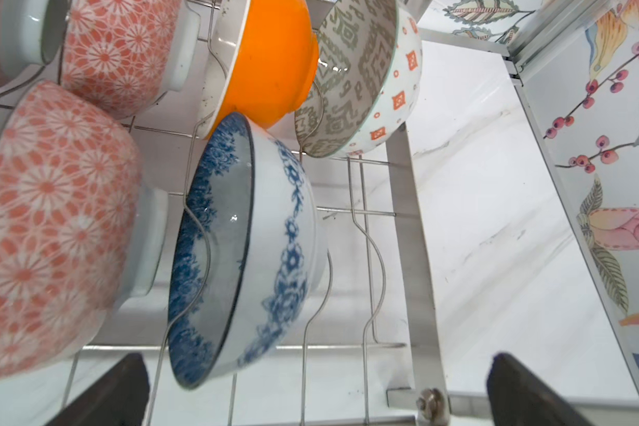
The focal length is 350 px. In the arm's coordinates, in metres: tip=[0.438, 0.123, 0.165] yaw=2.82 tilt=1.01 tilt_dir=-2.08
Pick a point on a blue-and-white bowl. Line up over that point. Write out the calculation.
Blue-and-white bowl: at (261, 310)
Going straight down, the gripper lands at: (251, 383)
Gap right in the image ≈ -0.014 m (measured in the arm's xy plane; from this camera angle, the point appears right of the landing spot)
Gap up in the image ≈ 0.020 m
Image right, in the arm's axes = (cos(yaw), sin(yaw)) = (cos(2.82), sin(2.82)) = (-0.949, 0.316)
Image up, in the arm's axes = (-sin(yaw), cos(yaw)) = (-0.316, -0.949)
Move = gap right · image right + gap up · image up = -0.014 · (-0.949, 0.316) + 0.020 · (-0.316, -0.949) = (0.007, -0.023) m
Target = tip + move = (0.438, 0.123) + (0.007, -0.023) = (0.445, 0.100) m
Length of the move = √(0.007² + (-0.023)²) = 0.024 m
Lined up before moving (within 0.02 m)? 0.024 ≥ 0.02, so no
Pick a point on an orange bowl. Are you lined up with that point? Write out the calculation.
Orange bowl: at (264, 44)
Going straight down, the gripper lands at: (251, 383)
Gap right in the image ≈ -0.024 m (measured in the arm's xy plane; from this camera angle, the point appears right of the landing spot)
Gap up in the image ≈ 0.139 m
Image right, in the arm's axes = (cos(yaw), sin(yaw)) = (cos(2.82), sin(2.82)) = (-0.949, 0.316)
Image up, in the arm's axes = (-sin(yaw), cos(yaw)) = (-0.316, -0.949)
Move = gap right · image right + gap up · image up = -0.024 · (-0.949, 0.316) + 0.139 · (-0.316, -0.949) = (-0.021, -0.139) m
Target = tip + move = (0.438, 0.123) + (-0.021, -0.139) = (0.417, -0.016) m
Length of the move = √((-0.021)² + (-0.139)²) = 0.141 m
Lined up (within 0.02 m)? 0.141 ≥ 0.02, so no
